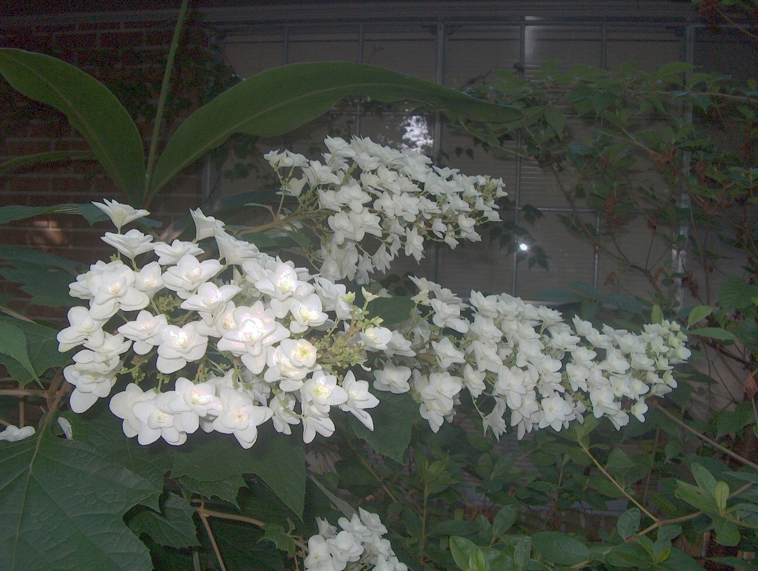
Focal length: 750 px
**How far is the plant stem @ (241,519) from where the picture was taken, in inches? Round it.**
21 inches

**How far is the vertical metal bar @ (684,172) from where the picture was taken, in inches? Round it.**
55 inches

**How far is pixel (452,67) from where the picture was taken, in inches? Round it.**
60 inches

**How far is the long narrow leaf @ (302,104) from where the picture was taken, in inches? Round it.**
23 inches

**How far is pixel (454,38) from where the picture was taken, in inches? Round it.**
59 inches

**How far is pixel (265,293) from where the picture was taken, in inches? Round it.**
15 inches

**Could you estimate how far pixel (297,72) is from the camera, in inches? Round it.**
21 inches

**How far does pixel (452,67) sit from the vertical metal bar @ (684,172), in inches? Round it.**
19 inches

